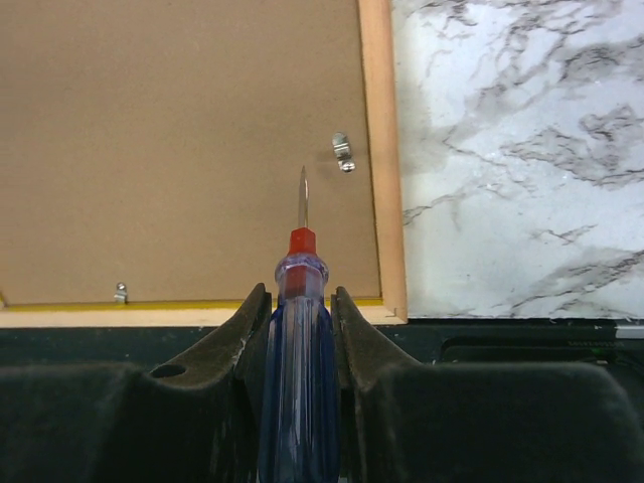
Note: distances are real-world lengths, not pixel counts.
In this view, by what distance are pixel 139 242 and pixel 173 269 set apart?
30mm

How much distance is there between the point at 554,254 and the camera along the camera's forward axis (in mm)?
241

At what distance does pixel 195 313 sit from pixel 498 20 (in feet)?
0.848

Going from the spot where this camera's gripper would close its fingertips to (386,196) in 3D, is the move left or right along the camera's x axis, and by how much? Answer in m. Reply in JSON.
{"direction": "right", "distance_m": 0.041}

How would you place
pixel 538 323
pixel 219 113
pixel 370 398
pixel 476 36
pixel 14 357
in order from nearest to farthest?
pixel 370 398 < pixel 476 36 < pixel 219 113 < pixel 538 323 < pixel 14 357

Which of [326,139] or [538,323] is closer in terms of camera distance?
[326,139]

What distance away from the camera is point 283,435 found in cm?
9.8

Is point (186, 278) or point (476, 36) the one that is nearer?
point (476, 36)

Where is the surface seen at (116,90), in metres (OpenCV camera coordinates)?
(-0.125, -0.092, 0.233)

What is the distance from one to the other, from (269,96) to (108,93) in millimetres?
100

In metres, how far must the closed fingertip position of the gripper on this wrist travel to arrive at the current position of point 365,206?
0.103

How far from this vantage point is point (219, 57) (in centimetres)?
21.6

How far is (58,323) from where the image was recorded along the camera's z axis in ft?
1.013

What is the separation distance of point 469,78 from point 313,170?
0.098 metres

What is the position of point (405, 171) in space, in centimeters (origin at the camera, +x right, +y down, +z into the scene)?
(4.7, -4.3, 23.4)

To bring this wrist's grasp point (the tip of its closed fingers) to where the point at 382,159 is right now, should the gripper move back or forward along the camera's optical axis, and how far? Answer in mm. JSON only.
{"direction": "forward", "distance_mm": 70}

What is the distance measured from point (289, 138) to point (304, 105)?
2.1cm

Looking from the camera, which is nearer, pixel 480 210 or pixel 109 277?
pixel 480 210

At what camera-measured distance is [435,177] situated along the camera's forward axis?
233 mm

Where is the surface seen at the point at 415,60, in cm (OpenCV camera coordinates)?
(4.8, -9.8, 20.9)

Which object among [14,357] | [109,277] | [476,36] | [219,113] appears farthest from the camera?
[14,357]

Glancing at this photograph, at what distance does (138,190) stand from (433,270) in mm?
200

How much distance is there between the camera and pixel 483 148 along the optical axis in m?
0.221

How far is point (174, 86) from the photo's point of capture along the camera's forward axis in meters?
0.226

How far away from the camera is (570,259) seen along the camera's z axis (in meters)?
0.240

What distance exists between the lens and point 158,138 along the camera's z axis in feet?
0.789

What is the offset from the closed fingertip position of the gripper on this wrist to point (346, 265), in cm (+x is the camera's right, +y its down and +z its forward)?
(2.0, -0.6, 10.8)
